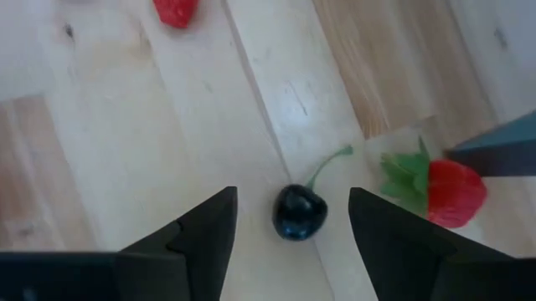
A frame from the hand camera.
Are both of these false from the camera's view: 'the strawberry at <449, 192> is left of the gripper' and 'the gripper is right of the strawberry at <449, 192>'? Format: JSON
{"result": "yes"}
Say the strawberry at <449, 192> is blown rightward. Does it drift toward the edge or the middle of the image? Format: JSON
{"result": "the edge"}
